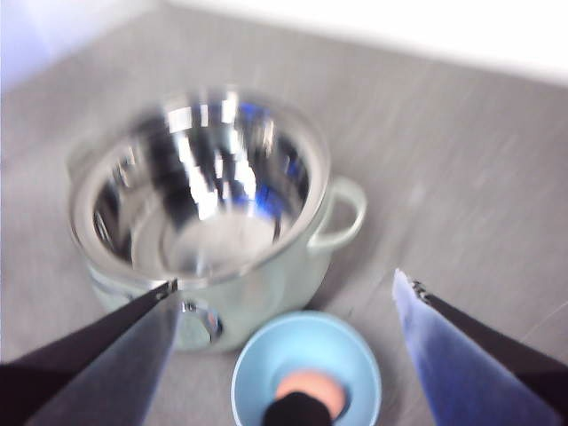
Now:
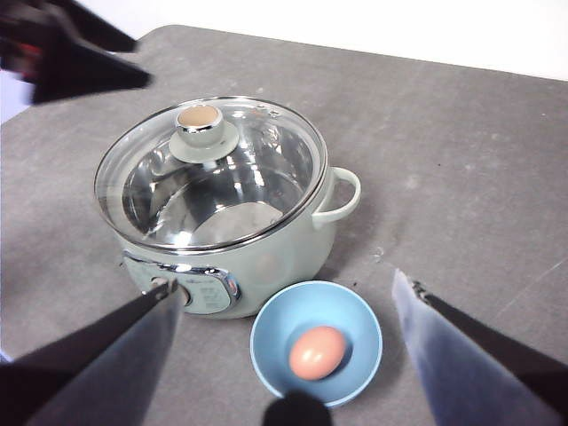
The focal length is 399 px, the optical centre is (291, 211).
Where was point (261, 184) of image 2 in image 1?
[251, 195]
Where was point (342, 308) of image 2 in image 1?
[336, 344]
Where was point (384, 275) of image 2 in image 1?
[384, 302]
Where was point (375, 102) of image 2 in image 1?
[379, 101]
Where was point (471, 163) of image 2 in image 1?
[482, 176]
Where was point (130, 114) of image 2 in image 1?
[112, 104]
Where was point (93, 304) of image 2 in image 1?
[60, 324]
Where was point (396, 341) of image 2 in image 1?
[393, 384]
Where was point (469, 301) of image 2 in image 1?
hidden
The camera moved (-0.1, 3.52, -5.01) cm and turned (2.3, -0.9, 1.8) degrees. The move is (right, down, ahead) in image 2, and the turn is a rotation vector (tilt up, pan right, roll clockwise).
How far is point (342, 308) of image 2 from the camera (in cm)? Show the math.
In image 1: (336, 344)
Lens distortion: small
Corrected for the turn = (336, 344) rotated by (-2.3, 0.9, -1.8) degrees = (348, 361)
Shift in y = 361 - 308 = 53 px
Pixels from centre = 361 - 211 = 150 px
Depth = (focal length · move down - pixels from centre · move ahead) / shift = (399 · 3.52 - 150 · (-5.01)) / 53 = (1404.48 - (-751.5)) / 53 = 2155.98 / 53 = 40.7 cm
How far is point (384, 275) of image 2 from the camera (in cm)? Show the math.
In image 1: (384, 302)
Lens distortion: small
Corrected for the turn = (384, 302) rotated by (-2.3, 0.9, -1.8) degrees = (395, 316)
Shift in y = 316 - 275 = 41 px
Pixels from centre = 316 - 211 = 105 px
Depth = (focal length · move down - pixels from centre · move ahead) / shift = (399 · 3.52 - 105 · (-5.01)) / 41 = (1404.48 - (-526.05)) / 41 = 1930.53 / 41 = 47.1 cm
